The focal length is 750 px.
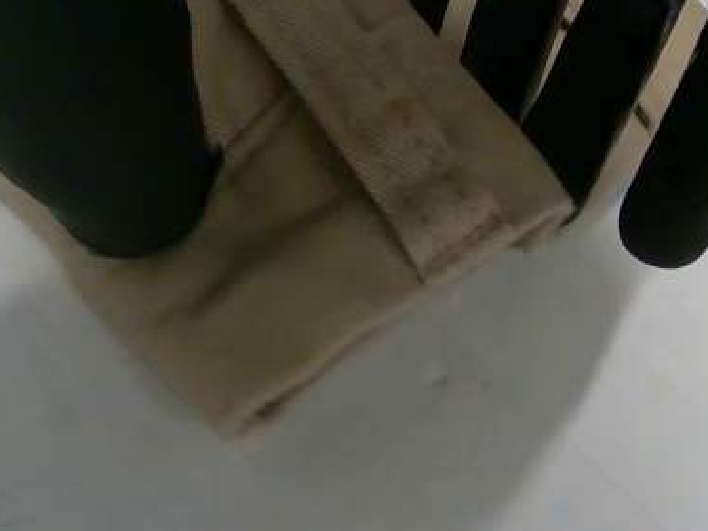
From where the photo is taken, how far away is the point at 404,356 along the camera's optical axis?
0.12 metres

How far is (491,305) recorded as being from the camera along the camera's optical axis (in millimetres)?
139

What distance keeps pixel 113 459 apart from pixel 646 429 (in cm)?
9.3

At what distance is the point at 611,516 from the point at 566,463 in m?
0.01

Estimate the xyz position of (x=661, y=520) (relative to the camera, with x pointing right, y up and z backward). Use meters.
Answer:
(0.052, -0.044, -0.124)

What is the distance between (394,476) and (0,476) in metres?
0.05

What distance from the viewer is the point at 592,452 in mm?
128

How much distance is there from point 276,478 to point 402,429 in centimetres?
2.2

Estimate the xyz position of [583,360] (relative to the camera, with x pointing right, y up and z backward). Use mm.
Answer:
(44, -18, -142)

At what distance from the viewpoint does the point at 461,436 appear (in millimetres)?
119

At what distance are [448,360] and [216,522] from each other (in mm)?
47

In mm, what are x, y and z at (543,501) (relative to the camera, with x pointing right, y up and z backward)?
(30, -38, -118)

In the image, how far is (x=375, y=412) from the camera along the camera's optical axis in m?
0.12

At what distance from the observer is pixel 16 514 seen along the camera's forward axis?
0.303ft

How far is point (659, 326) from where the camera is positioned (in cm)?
15.9

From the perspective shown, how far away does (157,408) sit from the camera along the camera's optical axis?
10.5cm

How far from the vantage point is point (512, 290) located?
14.3cm

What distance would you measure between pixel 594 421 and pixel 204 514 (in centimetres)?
7.1
